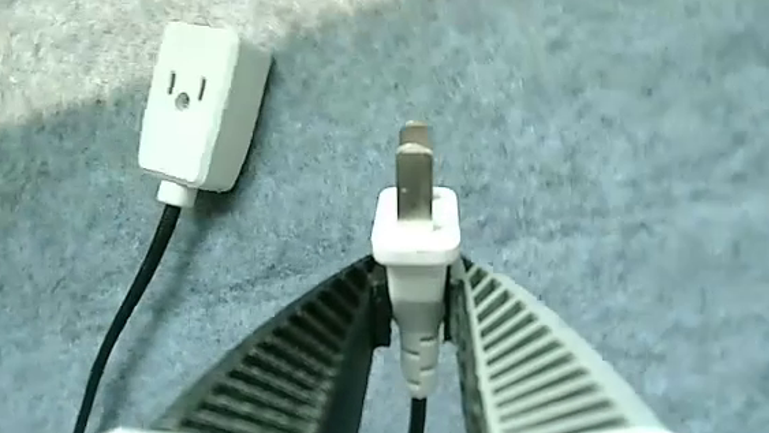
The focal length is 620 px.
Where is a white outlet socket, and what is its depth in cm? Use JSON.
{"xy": [204, 105], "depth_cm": 19.0}
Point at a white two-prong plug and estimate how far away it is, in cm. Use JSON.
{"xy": [415, 238], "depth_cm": 11.1}
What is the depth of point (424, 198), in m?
0.108
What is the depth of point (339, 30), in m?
0.198
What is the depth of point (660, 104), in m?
0.164
